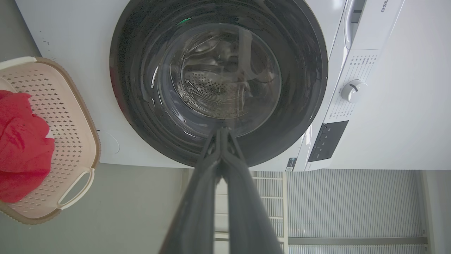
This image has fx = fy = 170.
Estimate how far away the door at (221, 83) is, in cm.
38.2
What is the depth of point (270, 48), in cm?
37.8
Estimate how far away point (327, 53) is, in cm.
37.4
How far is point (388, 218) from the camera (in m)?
1.38
